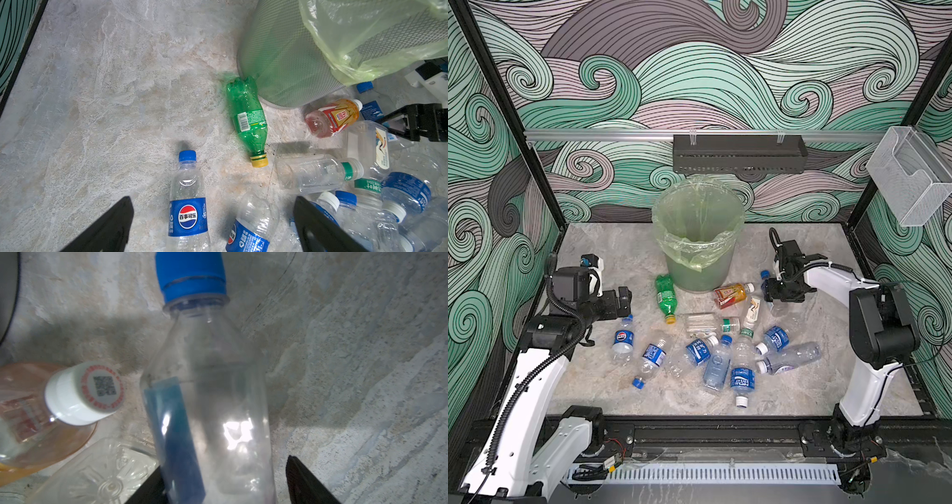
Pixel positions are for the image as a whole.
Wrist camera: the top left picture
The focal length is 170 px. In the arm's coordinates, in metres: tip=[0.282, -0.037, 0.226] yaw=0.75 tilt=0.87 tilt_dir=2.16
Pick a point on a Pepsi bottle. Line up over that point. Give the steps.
Pepsi bottle: pixel (187, 214)
Spot straight below the gripper: (190, 189)
Error right in the image: about -0.004 m
Error up in the image: about -0.029 m
Image right, in the arm's axes = (cos(yaw), sin(yaw)) = (cos(0.75), sin(0.75)) = (0.732, 0.682)
Image up, in the arm's axes = (-sin(yaw), cos(yaw)) = (-0.682, 0.732)
Move = error right * image right + error up * image up = -0.004 * (0.732, 0.682) + (-0.029) * (-0.682, 0.732) = (0.017, -0.024) m
Target = tip + move = (0.282, -0.037) + (0.017, -0.024) = (0.299, -0.061) m
Distance to move = sqrt(0.017^2 + (-0.024)^2) = 0.029 m
Already lined up (within 0.02 m)? 0.029 >= 0.02, so no
